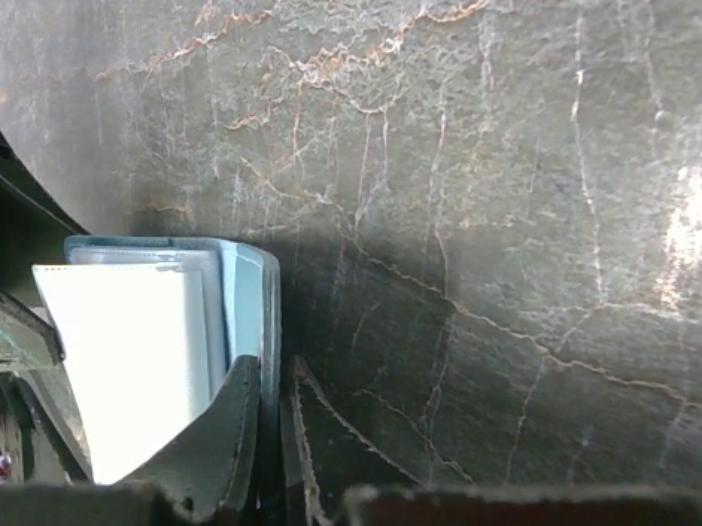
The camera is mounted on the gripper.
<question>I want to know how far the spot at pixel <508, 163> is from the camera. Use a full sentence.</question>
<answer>In camera coordinates, the spot at pixel <508, 163> has a depth of 111 mm.</answer>
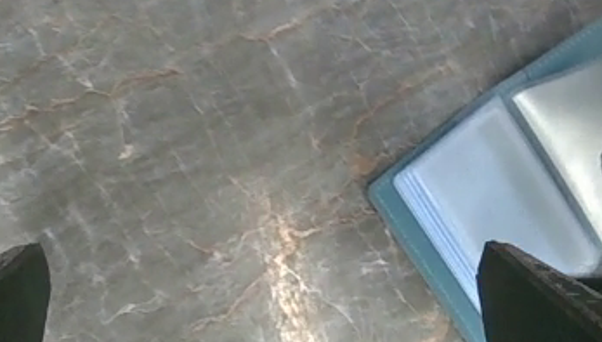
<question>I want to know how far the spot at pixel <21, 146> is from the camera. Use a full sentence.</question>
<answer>In camera coordinates, the spot at pixel <21, 146> has a depth of 301 mm.</answer>
